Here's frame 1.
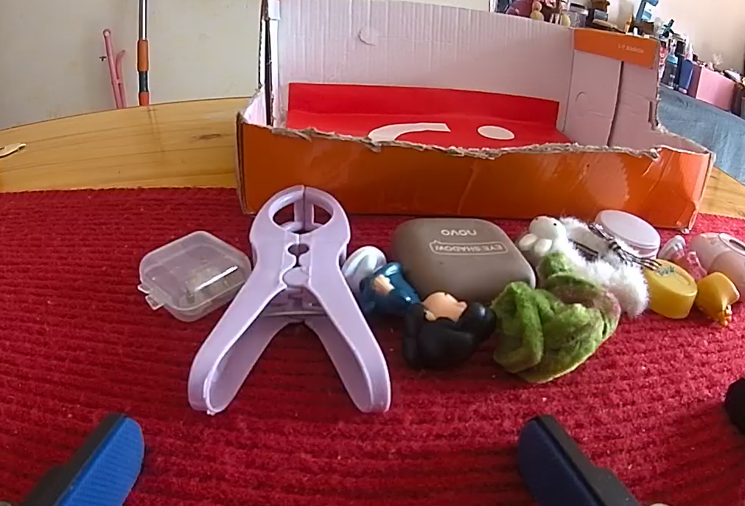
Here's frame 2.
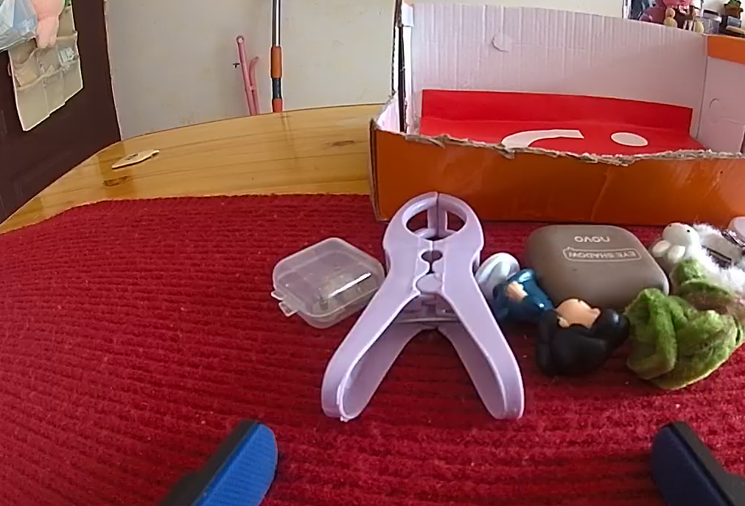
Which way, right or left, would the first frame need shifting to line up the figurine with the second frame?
right
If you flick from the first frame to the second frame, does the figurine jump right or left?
right
